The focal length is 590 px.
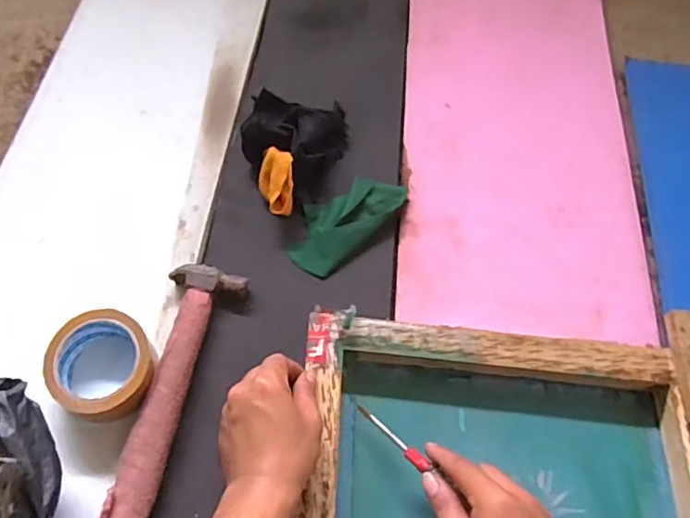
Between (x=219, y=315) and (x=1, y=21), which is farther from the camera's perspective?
(x=1, y=21)

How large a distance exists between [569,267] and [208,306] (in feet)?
1.30

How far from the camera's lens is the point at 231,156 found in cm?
69.8

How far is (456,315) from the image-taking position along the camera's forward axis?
0.65 meters

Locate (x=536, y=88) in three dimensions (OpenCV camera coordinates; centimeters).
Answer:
(24.6, -22.2, 78.4)

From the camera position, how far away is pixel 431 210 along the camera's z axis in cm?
69.7

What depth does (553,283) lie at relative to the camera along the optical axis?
2.200ft

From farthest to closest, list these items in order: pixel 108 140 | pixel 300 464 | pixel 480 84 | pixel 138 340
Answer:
pixel 480 84, pixel 108 140, pixel 138 340, pixel 300 464

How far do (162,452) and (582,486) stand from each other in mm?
387

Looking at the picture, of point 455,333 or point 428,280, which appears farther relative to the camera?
point 428,280

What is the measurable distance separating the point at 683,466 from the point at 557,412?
105 mm

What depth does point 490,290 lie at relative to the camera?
0.67 metres

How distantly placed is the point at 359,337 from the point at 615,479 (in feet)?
0.86

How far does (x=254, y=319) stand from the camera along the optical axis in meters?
0.63

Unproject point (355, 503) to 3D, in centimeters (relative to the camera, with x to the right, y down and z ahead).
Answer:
(0.8, 22.3, 55.6)

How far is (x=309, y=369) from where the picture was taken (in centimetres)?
57.2

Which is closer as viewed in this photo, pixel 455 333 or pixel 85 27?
pixel 455 333

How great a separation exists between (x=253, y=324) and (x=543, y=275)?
32.1cm

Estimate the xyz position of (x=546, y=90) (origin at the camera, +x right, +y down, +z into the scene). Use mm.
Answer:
(258, -219, 782)

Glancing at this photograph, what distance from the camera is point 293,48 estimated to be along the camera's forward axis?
789 mm

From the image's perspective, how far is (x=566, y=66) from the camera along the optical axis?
800 millimetres

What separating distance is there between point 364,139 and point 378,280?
0.19 metres

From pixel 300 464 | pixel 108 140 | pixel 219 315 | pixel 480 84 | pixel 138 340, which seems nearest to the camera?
pixel 300 464
